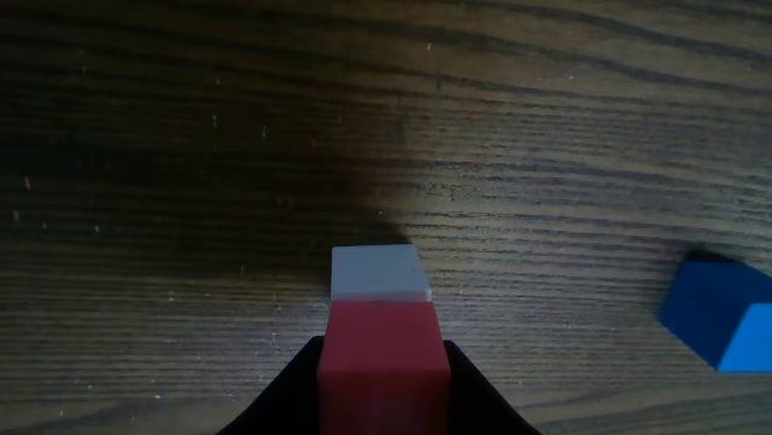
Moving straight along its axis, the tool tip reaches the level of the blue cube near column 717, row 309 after 0.034 m.
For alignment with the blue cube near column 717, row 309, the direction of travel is right.
